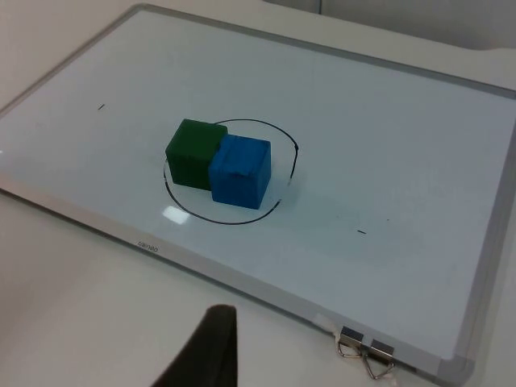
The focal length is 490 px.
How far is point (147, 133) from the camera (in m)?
0.572
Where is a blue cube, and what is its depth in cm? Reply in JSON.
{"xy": [239, 171], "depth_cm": 45.1}
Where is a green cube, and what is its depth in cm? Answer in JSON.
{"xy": [192, 148], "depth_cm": 47.7}
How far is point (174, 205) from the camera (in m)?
0.497
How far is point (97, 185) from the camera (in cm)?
52.1
